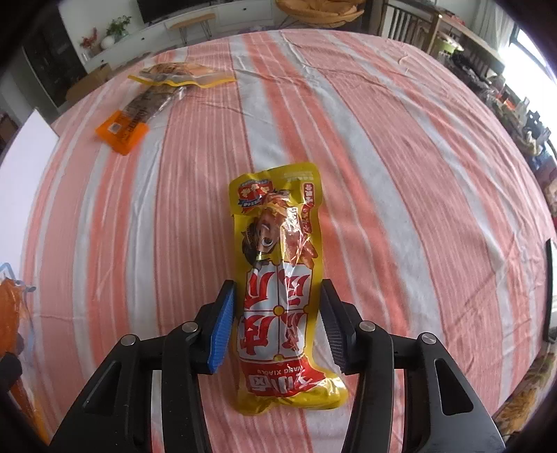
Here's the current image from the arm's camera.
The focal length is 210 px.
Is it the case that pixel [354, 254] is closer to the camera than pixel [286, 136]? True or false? true
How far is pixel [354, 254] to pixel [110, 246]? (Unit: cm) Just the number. 18.9
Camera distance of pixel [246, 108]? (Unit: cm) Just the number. 19.1
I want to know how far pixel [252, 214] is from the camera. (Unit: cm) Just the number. 11.9
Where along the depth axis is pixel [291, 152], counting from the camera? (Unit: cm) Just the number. 16.6
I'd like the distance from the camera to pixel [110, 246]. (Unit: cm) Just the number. 14.1
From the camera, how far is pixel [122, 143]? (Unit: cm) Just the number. 18.2
